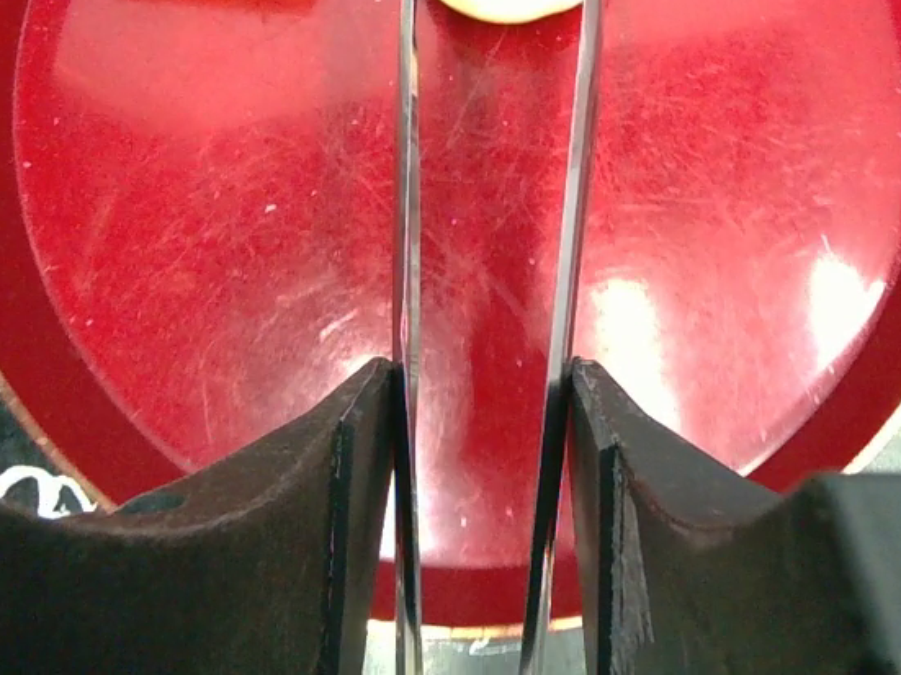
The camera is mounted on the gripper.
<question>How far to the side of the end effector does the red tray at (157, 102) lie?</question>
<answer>Roughly 4.0 inches to the left for the red tray.</answer>
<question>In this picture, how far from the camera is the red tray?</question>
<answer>The camera is 8.6 inches from the red tray.</answer>
